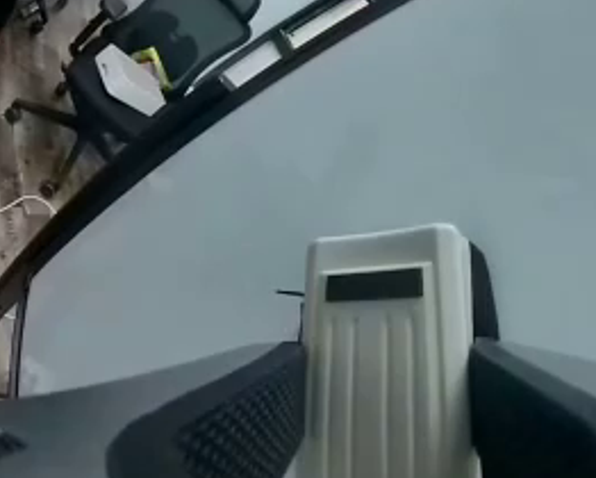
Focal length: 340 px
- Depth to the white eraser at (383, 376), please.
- 95 mm.
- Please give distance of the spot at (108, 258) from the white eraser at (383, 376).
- 252 mm.
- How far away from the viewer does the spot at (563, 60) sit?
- 120 mm.
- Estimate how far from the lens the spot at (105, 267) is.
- 272 mm.
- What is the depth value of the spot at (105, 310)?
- 251 mm.
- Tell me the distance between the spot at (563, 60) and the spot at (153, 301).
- 268 mm.
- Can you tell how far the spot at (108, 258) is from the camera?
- 275 mm.
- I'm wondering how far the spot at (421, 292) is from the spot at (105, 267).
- 258 mm.
